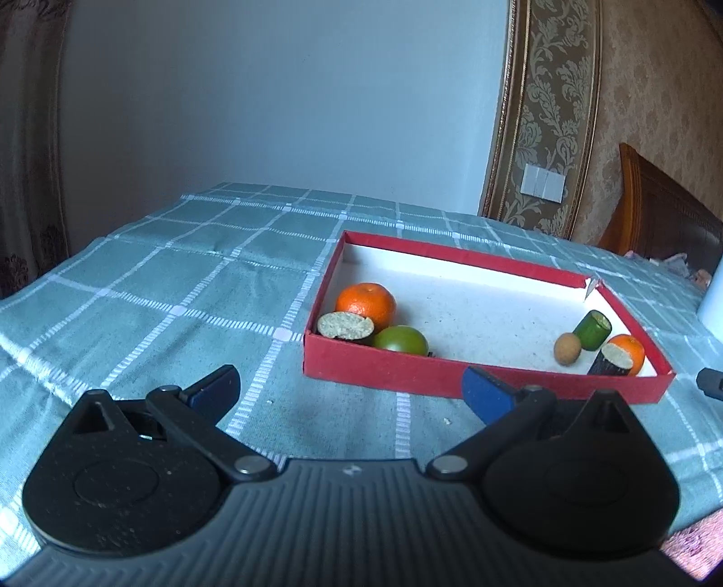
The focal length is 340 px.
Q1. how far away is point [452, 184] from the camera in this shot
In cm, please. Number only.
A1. 88.3

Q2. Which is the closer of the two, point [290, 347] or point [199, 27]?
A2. point [290, 347]

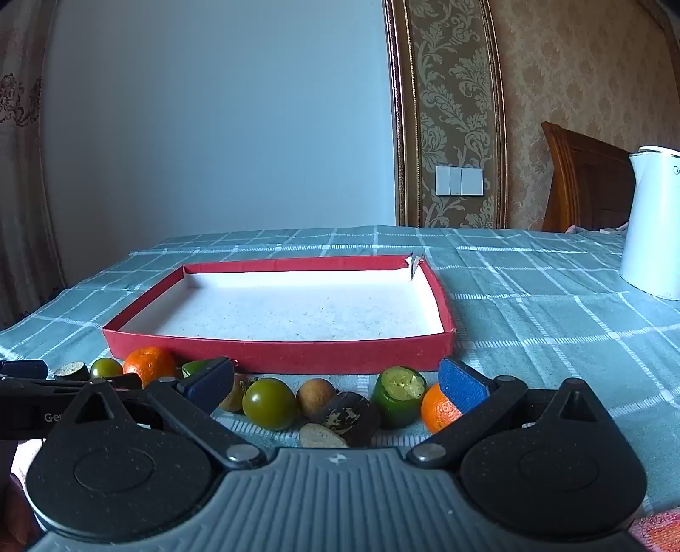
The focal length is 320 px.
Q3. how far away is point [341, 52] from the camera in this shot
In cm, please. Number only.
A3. 77.5

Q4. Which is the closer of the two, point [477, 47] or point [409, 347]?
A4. point [409, 347]

